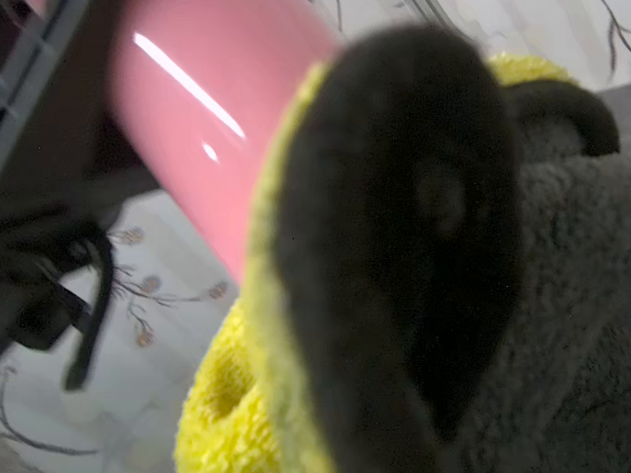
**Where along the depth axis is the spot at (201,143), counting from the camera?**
around 4.4 inches

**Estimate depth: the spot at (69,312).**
around 9.1 inches

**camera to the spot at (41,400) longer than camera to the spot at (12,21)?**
yes

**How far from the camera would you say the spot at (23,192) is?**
around 4.9 inches

